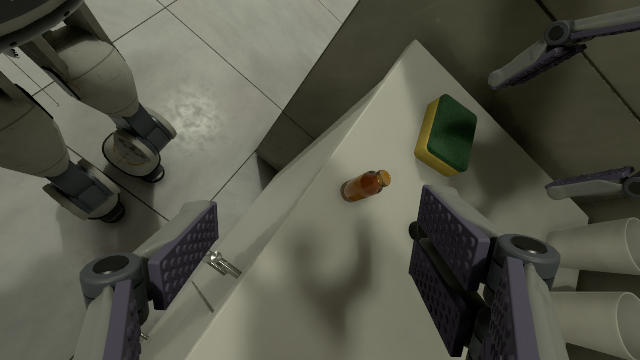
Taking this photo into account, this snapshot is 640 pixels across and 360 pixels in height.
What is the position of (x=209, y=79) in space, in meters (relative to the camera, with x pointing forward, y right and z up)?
(1.198, -0.430, 0.391)

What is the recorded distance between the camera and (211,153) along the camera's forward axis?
1134 millimetres

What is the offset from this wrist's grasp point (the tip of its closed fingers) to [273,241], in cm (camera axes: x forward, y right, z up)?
(17.6, -4.4, -3.7)

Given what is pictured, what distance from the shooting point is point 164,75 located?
113.1 centimetres

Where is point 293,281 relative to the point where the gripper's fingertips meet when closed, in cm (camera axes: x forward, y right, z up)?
(17.4, -2.4, -7.6)

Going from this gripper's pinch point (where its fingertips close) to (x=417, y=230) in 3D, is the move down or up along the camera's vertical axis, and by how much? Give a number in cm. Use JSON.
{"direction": "down", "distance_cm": 3.5}

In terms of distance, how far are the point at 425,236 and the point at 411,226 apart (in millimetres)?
19

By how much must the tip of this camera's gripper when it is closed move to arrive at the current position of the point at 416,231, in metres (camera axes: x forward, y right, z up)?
(0.233, 0.115, -0.037)

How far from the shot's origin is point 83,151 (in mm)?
972

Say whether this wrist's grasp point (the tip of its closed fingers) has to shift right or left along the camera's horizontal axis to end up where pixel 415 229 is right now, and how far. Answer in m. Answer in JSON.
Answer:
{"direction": "right", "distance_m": 0.114}

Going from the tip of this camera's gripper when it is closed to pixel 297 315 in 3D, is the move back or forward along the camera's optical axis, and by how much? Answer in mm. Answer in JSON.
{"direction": "forward", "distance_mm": 168}

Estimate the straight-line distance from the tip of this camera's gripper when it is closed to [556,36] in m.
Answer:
0.204

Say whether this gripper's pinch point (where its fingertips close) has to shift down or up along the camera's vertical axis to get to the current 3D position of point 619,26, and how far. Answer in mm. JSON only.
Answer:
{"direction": "up", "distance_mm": 110}

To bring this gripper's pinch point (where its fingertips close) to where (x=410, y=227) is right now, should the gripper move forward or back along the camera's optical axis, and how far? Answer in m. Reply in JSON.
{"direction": "forward", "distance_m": 0.243}

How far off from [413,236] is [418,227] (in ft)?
0.046

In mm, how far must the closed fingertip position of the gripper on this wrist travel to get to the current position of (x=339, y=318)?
220

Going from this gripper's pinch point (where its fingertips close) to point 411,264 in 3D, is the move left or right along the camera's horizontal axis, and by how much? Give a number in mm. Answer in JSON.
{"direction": "right", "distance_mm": 44}

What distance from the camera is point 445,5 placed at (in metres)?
0.442

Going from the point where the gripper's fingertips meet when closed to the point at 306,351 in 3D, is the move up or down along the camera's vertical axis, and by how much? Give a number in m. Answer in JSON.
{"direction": "down", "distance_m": 0.139}
